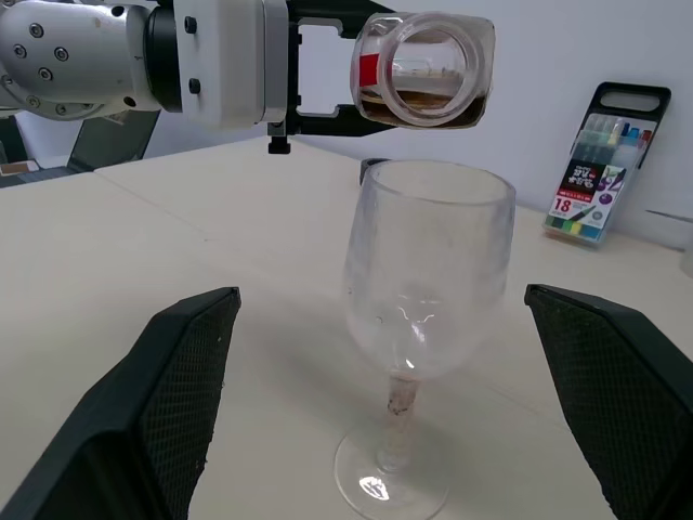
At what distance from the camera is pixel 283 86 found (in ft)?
0.60

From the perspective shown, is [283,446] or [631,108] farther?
[631,108]

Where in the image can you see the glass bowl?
[423,260]

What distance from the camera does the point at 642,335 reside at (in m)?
0.07

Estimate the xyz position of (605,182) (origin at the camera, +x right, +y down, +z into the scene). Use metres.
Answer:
(0.317, -0.092, 0.508)

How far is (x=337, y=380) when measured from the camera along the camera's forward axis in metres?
0.30

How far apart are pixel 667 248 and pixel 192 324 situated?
63.4cm

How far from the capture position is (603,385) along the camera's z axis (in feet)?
0.24

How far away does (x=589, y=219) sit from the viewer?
511mm

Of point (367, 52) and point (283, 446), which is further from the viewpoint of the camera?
point (283, 446)

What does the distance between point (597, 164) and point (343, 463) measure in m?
0.48

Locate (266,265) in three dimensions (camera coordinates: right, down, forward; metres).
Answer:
(-0.077, 0.007, 0.439)

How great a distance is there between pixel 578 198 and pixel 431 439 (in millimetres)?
397

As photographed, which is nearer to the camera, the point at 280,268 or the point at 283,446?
the point at 283,446

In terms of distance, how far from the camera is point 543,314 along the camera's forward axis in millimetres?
96

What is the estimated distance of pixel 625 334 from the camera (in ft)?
0.23

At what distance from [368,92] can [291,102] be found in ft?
0.13

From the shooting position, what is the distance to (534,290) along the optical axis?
3.95 inches
